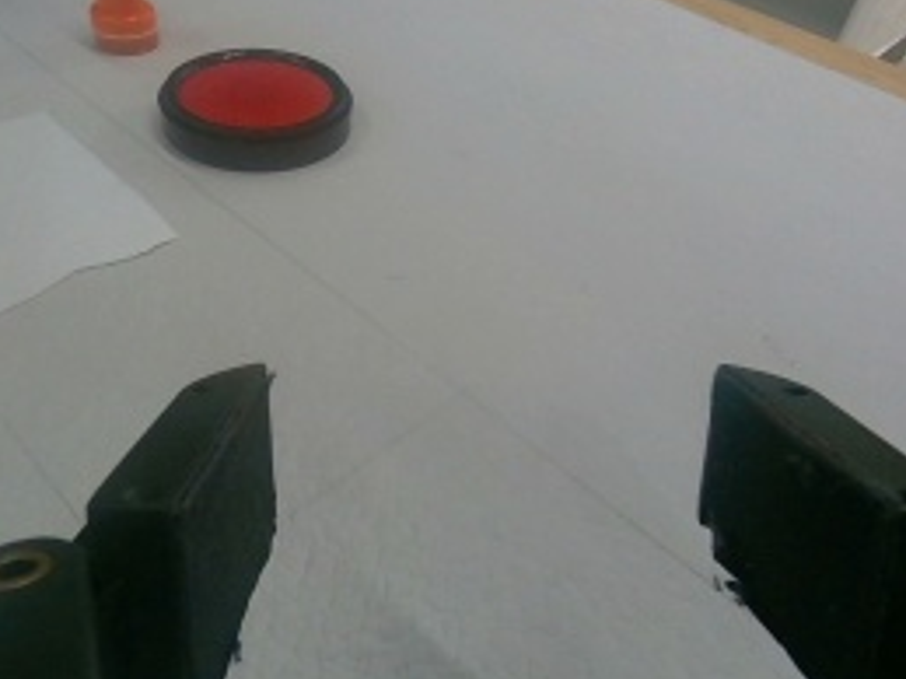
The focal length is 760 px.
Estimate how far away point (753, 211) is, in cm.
27.2
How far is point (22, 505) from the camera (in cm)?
16.4
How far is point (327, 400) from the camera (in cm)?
19.3
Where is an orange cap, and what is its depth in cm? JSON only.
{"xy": [120, 15], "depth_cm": 30.6}
